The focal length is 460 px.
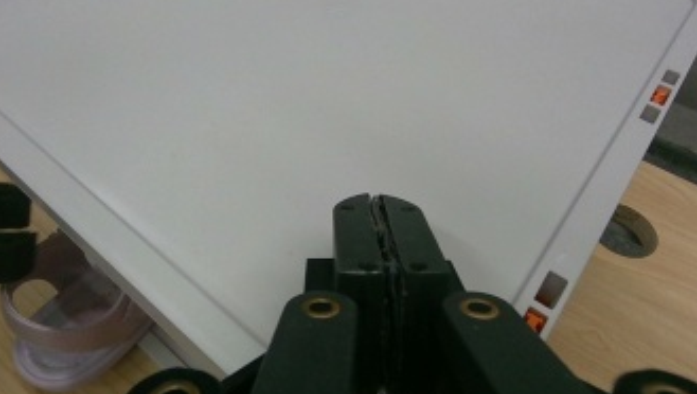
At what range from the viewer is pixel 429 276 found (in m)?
0.074

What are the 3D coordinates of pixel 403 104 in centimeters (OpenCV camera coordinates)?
(1.8, -3.0, 15.0)

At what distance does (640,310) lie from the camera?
0.978 ft

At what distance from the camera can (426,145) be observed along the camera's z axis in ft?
0.458

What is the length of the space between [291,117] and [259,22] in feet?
0.177

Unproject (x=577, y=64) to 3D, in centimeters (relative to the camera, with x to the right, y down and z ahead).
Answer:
(8.2, -4.8, 16.9)

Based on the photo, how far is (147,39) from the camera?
163 millimetres

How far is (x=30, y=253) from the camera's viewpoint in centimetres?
19.6

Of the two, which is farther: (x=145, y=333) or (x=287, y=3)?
(x=145, y=333)

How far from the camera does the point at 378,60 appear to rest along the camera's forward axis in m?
0.164

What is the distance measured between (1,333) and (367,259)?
0.284 metres

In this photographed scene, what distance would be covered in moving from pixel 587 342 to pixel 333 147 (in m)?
0.233

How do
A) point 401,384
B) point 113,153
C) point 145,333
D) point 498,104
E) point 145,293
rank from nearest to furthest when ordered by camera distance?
point 401,384 → point 145,293 → point 113,153 → point 498,104 → point 145,333

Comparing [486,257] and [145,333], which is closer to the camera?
[486,257]

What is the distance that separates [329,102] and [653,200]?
1.054 ft

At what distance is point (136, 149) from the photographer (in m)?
0.130

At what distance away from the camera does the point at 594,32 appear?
0.602 ft

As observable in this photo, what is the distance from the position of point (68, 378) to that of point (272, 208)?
0.623 feet

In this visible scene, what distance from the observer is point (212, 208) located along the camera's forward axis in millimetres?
120

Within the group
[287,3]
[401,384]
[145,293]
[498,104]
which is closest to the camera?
[401,384]

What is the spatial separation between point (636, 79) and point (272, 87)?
0.127 m

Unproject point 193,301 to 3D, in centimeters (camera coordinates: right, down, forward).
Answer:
(-3.5, 2.4, 10.2)

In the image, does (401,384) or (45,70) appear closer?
(401,384)
